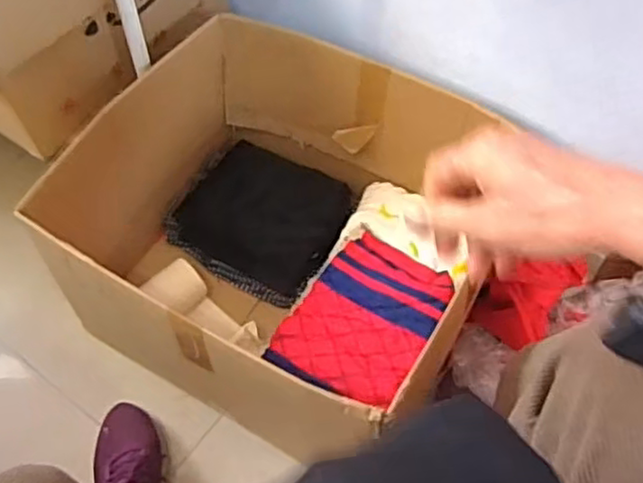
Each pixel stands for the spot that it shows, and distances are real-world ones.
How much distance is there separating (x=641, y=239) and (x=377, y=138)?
27.20 inches

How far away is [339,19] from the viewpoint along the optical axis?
37.66 inches

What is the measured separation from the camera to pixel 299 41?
97.2cm

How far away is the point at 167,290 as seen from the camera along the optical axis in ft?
3.111

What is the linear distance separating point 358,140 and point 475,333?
1.044 ft

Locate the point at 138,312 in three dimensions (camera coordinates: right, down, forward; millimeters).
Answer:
(-195, 76, 727)

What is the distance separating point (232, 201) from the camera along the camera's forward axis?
1.063 m

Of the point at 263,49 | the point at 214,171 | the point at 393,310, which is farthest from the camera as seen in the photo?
the point at 214,171

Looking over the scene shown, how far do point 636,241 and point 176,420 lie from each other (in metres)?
0.751

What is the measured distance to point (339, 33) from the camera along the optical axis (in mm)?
969

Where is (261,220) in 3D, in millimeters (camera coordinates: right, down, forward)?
(-92, -32, 1046)

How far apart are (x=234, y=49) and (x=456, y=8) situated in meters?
0.327

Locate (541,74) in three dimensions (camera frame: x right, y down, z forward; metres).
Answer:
(0.251, -0.190, 0.786)

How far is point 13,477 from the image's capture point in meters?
0.640

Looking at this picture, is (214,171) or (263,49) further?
(214,171)

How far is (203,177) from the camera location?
3.531 feet

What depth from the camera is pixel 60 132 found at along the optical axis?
2.929 feet

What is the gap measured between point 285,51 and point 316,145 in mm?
157

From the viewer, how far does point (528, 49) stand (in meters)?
0.778

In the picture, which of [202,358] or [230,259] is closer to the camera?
[202,358]

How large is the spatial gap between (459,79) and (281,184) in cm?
32.9

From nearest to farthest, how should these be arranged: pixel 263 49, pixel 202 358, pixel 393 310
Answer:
pixel 202 358
pixel 393 310
pixel 263 49

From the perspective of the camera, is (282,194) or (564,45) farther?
(282,194)
